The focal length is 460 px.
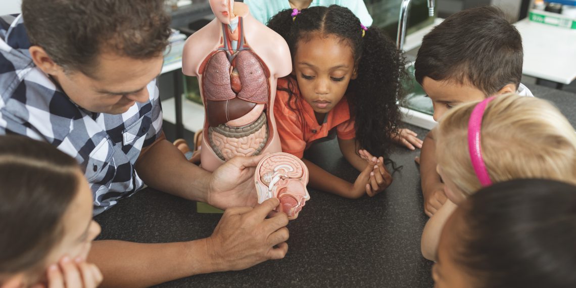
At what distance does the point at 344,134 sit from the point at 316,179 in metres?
0.20

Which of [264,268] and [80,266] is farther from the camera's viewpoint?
[264,268]

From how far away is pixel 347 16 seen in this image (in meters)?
1.13

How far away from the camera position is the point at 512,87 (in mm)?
1107

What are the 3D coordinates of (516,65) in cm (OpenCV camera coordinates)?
(56, -19, 111)

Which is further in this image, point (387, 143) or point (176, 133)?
point (176, 133)

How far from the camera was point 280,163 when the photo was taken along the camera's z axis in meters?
0.99

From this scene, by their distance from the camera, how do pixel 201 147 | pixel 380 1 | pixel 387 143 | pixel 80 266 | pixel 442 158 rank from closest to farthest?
pixel 80 266 < pixel 442 158 < pixel 201 147 < pixel 387 143 < pixel 380 1

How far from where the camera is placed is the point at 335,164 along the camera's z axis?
129 cm

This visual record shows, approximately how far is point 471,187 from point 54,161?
0.63 metres

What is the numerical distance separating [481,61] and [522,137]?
1.44 ft

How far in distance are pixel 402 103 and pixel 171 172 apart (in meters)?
0.73

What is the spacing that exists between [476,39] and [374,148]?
1.25 feet

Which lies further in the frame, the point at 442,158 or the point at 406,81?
the point at 406,81

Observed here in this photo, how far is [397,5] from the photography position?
2.23m

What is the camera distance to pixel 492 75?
1.09 m

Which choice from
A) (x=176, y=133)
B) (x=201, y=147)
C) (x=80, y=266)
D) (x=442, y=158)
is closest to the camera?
(x=80, y=266)

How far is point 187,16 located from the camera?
2768 millimetres

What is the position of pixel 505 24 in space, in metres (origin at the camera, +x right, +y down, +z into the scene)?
(0.54, -0.30, 1.13)

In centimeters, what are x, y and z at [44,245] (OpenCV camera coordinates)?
(-31, 13, 59)

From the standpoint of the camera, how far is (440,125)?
83 centimetres

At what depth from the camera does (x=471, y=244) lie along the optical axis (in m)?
0.54

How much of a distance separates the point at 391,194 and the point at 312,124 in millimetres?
280
